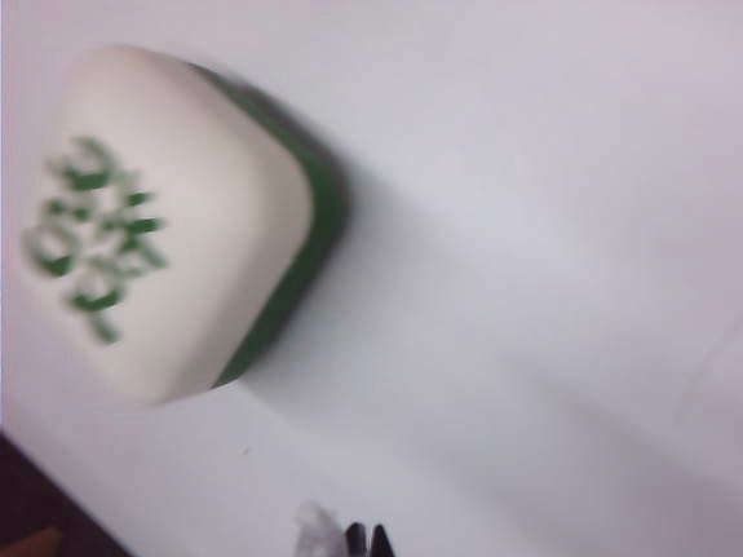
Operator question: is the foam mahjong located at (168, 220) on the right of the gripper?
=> no
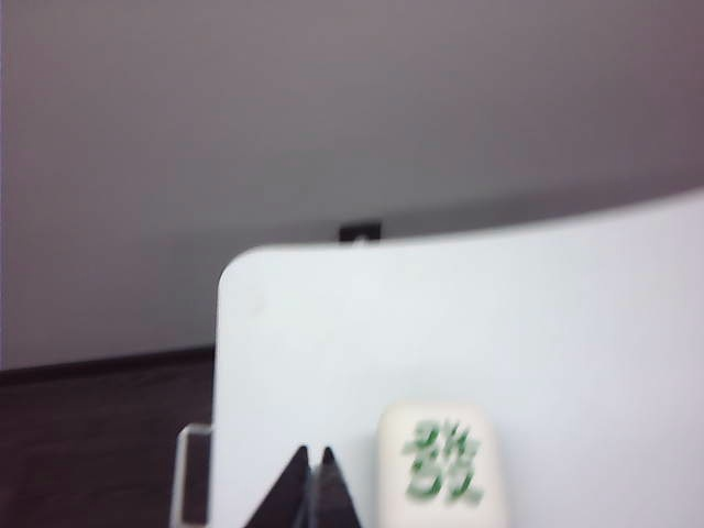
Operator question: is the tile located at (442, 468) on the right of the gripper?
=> yes
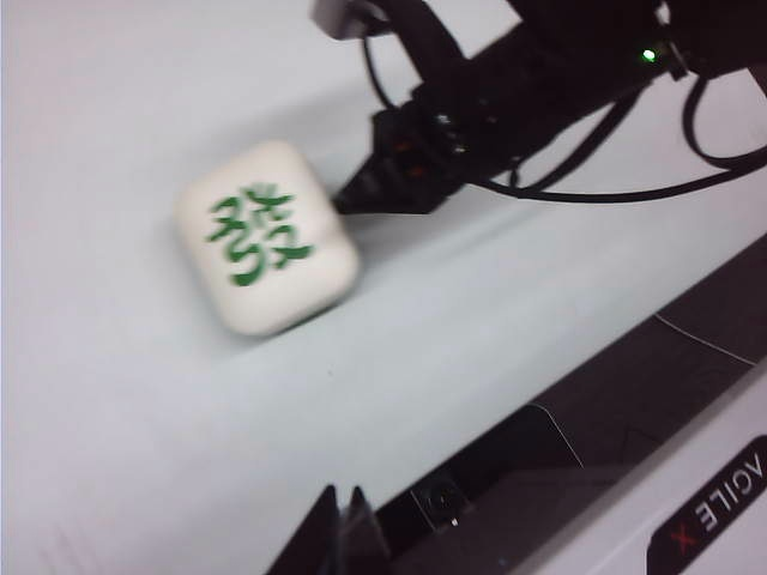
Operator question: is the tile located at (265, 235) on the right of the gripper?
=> no
